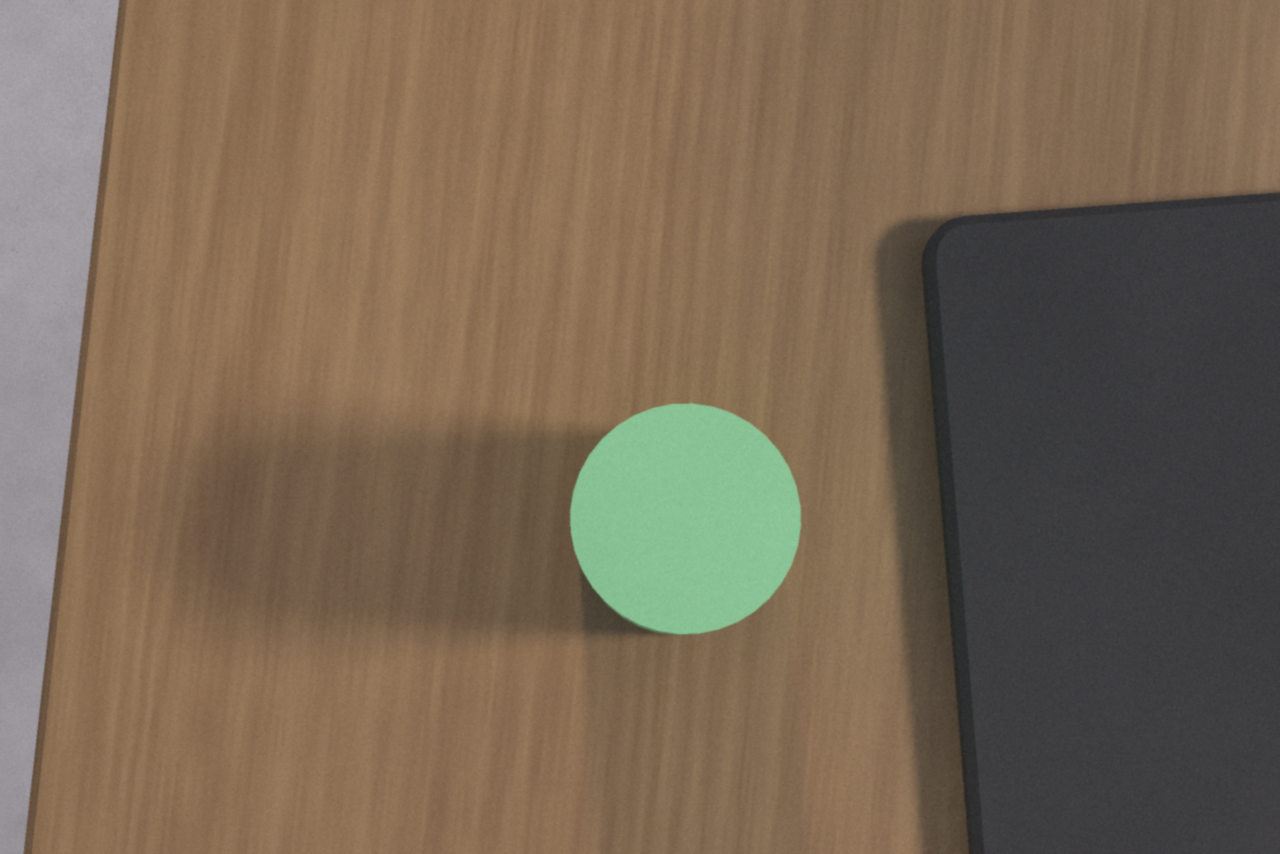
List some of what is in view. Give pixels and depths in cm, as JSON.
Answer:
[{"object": "cylinder", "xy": [685, 519], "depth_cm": 55.5}]

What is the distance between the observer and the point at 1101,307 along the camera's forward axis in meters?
0.62

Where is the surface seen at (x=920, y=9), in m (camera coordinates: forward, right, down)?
(0.637, 0.056, -0.084)

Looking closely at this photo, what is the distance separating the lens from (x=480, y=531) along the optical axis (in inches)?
24.80

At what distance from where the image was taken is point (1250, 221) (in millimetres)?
622

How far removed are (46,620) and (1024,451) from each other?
77.7cm

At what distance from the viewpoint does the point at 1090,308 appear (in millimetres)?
621

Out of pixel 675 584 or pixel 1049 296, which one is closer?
pixel 675 584

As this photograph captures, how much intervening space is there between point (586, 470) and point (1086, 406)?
11.6 cm

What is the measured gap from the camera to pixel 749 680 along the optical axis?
2.060 feet

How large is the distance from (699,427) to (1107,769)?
0.391 ft

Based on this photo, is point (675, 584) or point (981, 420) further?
point (981, 420)

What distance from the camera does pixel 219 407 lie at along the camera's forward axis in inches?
24.86

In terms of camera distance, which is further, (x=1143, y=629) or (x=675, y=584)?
(x=1143, y=629)

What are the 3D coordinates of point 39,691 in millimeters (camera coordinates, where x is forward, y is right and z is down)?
(1320, -249, 110)

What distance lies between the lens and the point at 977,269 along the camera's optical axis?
62.1 centimetres

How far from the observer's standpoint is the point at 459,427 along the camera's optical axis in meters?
0.63

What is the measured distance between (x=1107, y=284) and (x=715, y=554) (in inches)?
4.49
